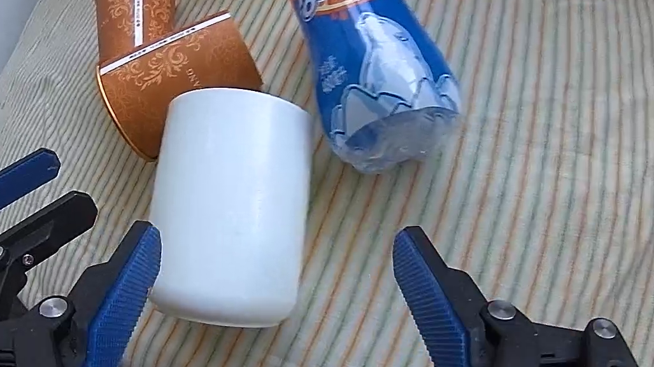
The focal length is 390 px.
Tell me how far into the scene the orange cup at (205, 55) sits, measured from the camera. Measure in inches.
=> 8.3 inches or so.
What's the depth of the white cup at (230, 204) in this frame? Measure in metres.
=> Close to 0.149 metres.
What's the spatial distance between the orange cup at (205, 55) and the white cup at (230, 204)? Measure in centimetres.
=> Approximately 9.5 centimetres.
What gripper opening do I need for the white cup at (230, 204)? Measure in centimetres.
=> I'd estimate 6.6 centimetres.
